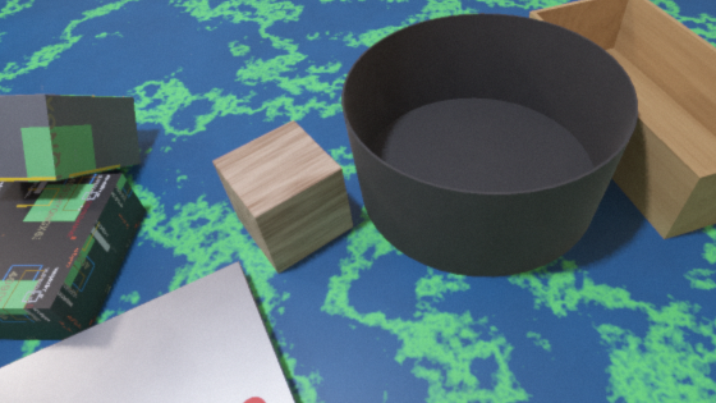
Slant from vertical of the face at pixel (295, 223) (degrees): 0
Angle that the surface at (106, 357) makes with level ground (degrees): 0
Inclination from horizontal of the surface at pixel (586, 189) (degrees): 87
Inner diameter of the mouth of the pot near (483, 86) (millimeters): 156
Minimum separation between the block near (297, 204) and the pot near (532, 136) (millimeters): 9
